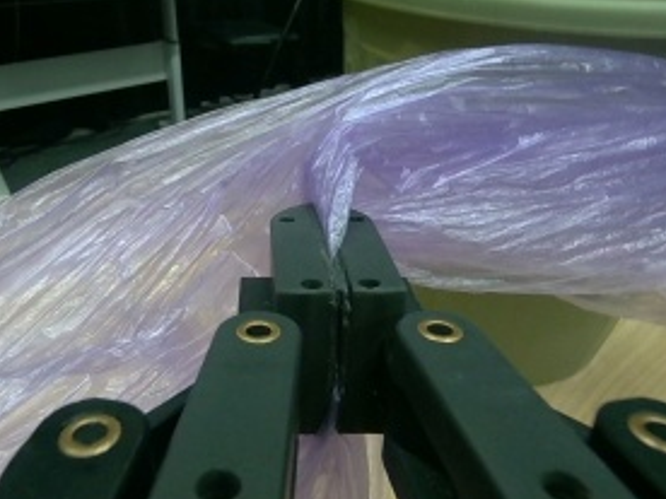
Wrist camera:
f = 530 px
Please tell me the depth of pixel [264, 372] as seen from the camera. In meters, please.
0.066

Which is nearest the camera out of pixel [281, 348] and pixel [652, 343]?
pixel [281, 348]

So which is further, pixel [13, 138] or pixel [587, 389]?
pixel [13, 138]

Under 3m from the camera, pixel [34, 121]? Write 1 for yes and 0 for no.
1

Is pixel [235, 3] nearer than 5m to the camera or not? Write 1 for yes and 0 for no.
1

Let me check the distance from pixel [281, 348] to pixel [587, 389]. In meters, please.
0.285

